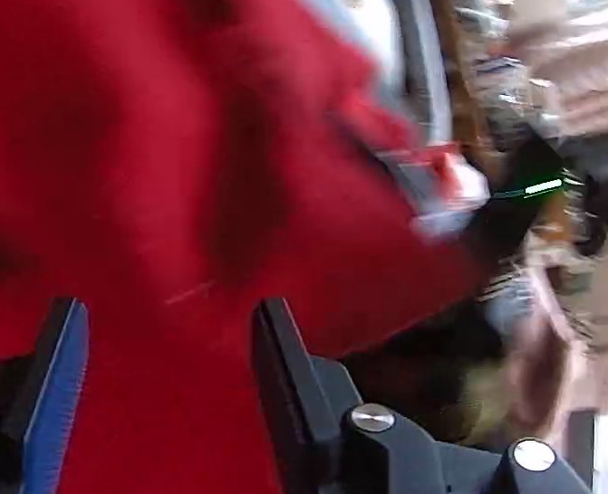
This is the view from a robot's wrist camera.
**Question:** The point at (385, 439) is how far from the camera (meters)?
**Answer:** 0.080 m

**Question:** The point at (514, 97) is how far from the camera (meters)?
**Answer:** 1.480 m

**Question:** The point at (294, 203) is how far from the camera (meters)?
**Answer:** 0.210 m

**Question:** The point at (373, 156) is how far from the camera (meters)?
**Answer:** 0.320 m

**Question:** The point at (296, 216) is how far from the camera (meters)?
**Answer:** 0.209 m

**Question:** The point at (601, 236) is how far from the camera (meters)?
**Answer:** 2.565 m

